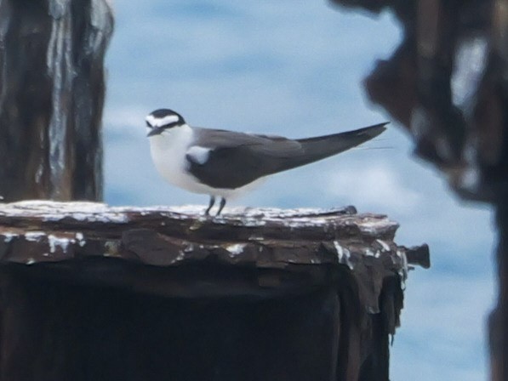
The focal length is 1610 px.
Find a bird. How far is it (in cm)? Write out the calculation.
Pixel: (234, 155)
Endpoints: (152, 156), (385, 127)
Size in pixels = sqrt((385 - 152)**2 + (156 - 127)**2) = 235 px
Actual size ~ 30.0 cm
Distance = focal length * actual size / size in pixels = 1610 * 30.0 / 235 = 205.5 cm
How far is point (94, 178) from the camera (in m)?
2.48
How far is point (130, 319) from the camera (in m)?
1.92
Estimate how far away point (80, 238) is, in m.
1.73
